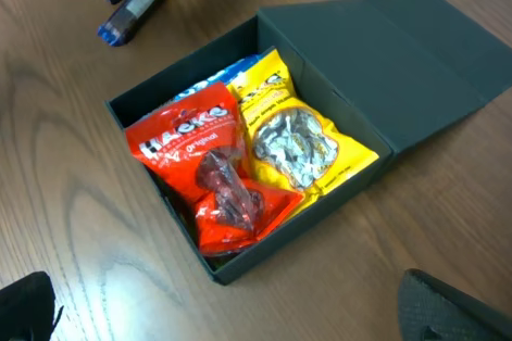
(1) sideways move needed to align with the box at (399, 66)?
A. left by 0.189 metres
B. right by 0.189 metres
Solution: B
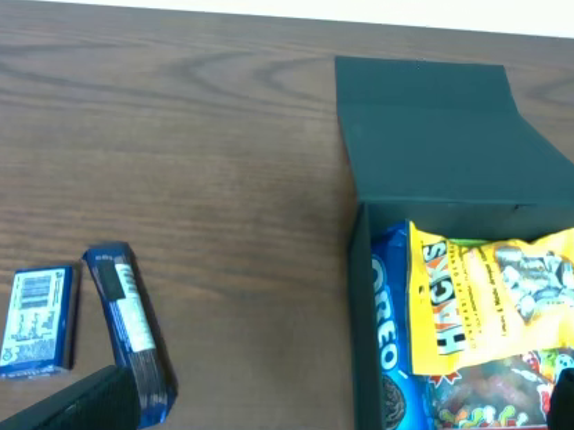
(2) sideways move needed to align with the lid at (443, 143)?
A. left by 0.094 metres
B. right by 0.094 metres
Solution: B
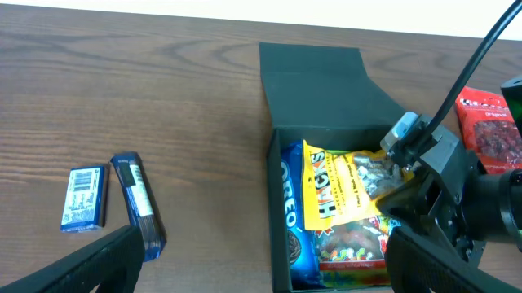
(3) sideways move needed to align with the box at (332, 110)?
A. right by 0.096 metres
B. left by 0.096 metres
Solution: A
